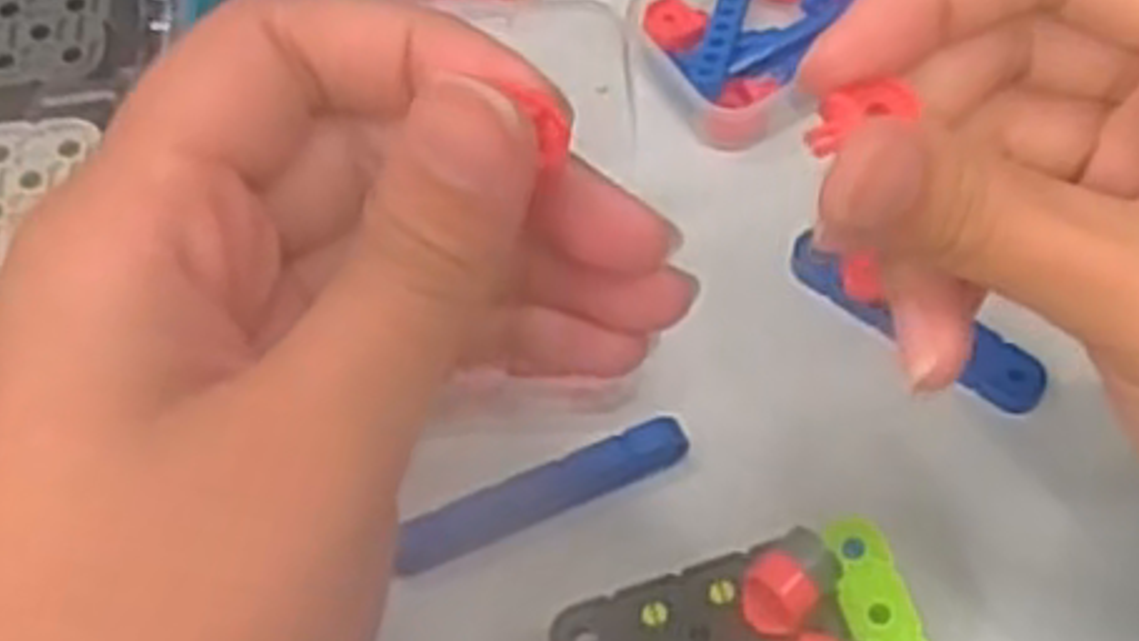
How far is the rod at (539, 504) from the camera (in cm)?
30.3
